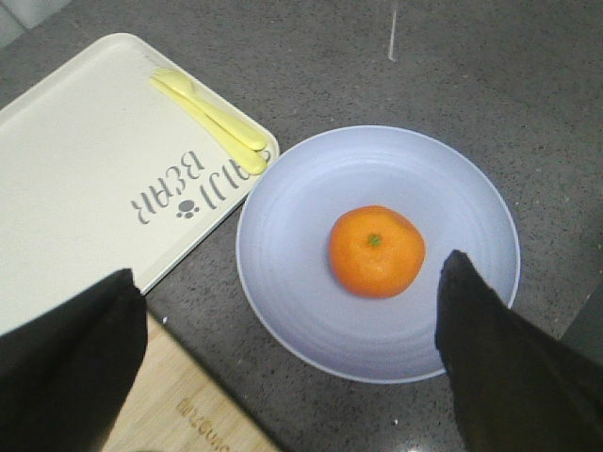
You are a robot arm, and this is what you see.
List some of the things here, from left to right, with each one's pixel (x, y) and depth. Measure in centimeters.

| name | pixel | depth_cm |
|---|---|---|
| white tray | [102, 172] | 45.1 |
| wooden cutting board | [171, 405] | 34.2 |
| yellow plastic fork | [177, 81] | 48.0 |
| light blue plate | [286, 219] | 40.7 |
| orange fruit | [376, 251] | 33.4 |

